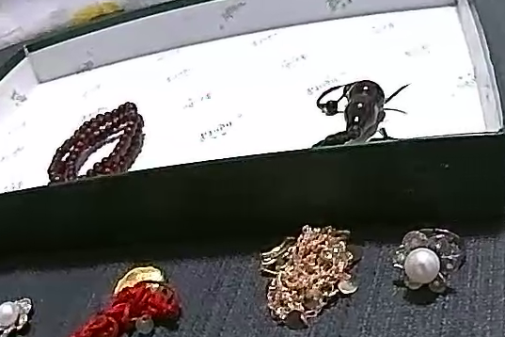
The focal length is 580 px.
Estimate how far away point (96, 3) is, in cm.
61.9
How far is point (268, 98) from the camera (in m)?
0.295
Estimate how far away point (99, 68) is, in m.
0.398
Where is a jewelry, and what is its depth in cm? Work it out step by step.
Pixel: (309, 266)
Edges: (267, 301), (347, 247)
Span in the image = √((347 − 267)² + (301 − 247)²) = 97 px
True span ≈ 3.2 cm
Depth = focal length × true span / span in the image = 580 × 3.2 / 97 = 19.1 cm
